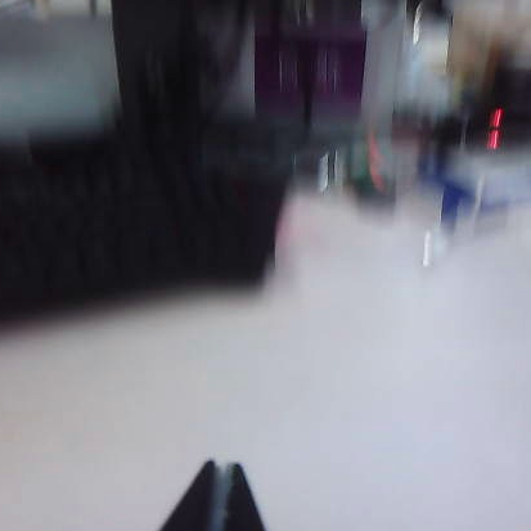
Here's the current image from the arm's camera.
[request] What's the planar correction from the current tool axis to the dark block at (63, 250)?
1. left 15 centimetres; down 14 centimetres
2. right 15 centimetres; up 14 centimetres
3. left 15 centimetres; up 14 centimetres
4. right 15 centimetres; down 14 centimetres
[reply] 1.
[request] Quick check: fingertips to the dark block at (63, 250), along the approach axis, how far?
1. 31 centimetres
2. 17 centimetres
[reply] 1.
